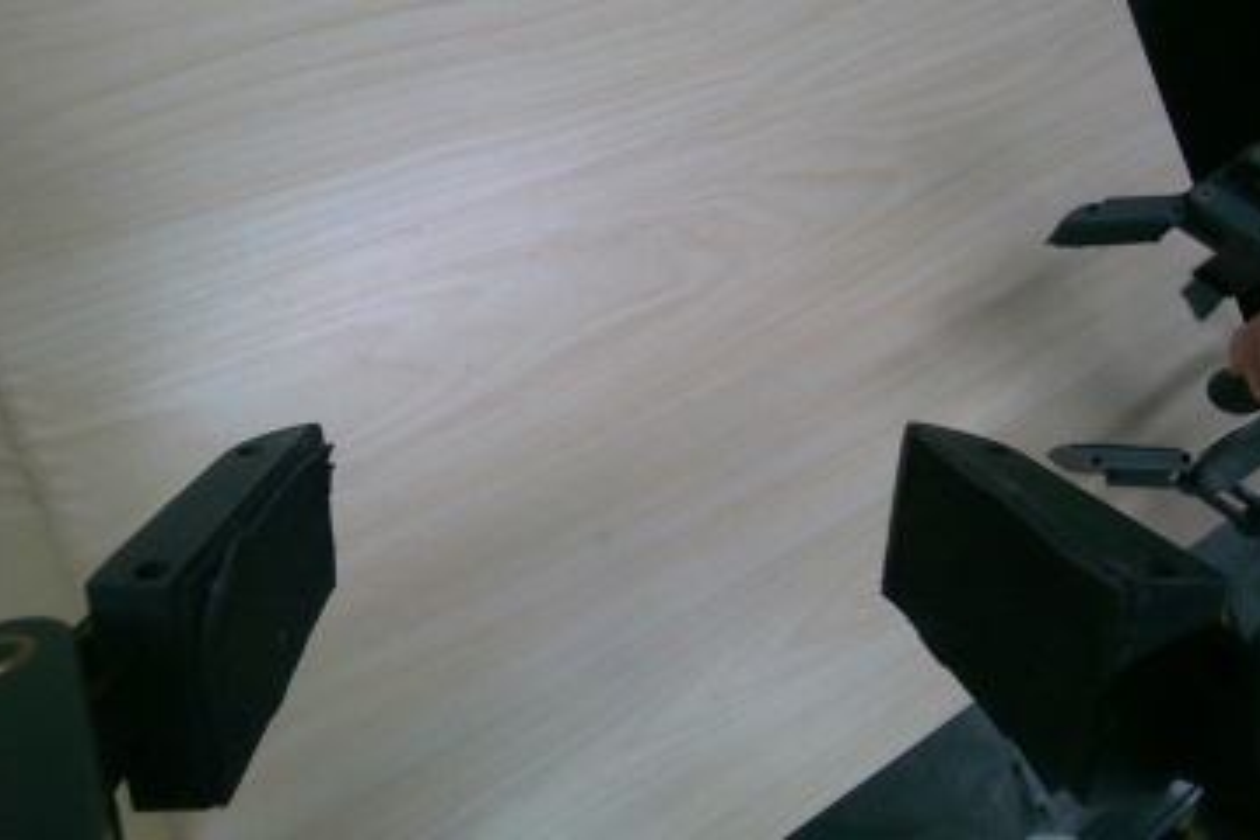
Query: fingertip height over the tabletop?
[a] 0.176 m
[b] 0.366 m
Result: [a]
